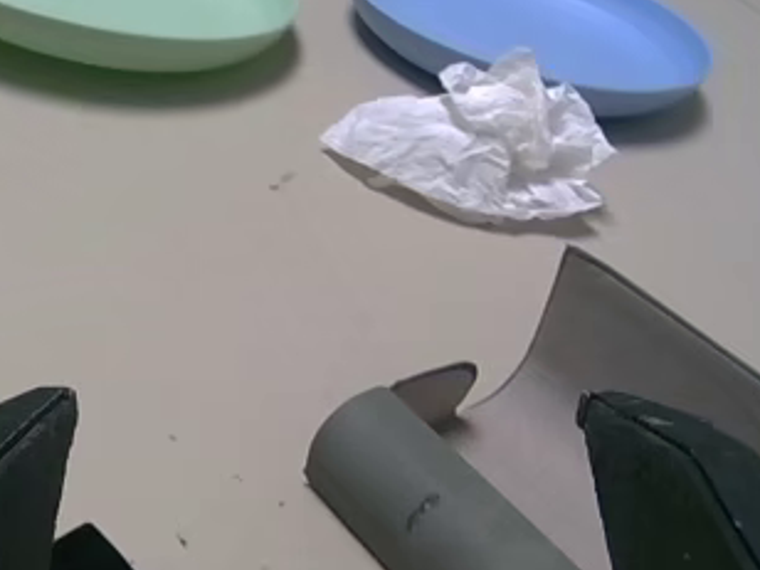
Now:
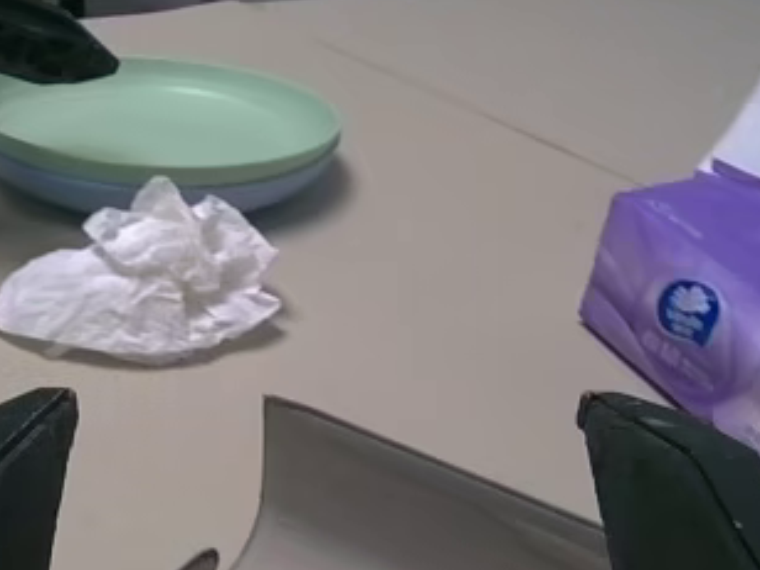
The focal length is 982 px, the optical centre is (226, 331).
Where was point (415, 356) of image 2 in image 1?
[721, 291]
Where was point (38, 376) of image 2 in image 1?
[356, 197]
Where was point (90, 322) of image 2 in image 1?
[417, 163]
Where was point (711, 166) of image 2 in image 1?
out of view
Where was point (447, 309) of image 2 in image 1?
out of view
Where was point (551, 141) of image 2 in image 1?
out of view
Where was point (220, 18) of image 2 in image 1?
out of view
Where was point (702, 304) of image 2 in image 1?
out of view
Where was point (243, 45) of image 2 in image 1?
out of view
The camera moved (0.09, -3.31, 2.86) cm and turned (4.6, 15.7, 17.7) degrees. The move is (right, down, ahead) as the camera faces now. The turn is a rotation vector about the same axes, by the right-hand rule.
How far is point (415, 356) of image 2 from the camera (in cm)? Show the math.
In image 1: (721, 291)
Lens distortion: small
With the camera's turn undone = (721, 291) rotated by (-4.6, -15.7, -17.7) degrees = (400, 273)
Parallax in y = 273 - 356 = -83 px
Pixels from centre = 273 - 331 = -58 px
Depth = (focal length × move down - pixels from centre × move ahead) / parallax = (982 × (-3.31) - (-58) × 2.86) / (-83) = (-3250.42 - (-165.88)) / (-83) = -3084.54 / (-83) = 37.2 cm
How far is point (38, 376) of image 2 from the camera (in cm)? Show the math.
In image 1: (356, 197)
Lens distortion: small
With the camera's turn undone = (356, 197) rotated by (-4.6, -15.7, -17.7) degrees = (54, 284)
Parallax in y = 284 - 376 = -92 px
Pixels from centre = 284 - 331 = -47 px
Depth = (focal length × move down - pixels from centre × move ahead) / parallax = (982 × (-3.31) - (-47) × 2.86) / (-92) = (-3250.42 - (-134.42)) / (-92) = -3116 / (-92) = 33.9 cm
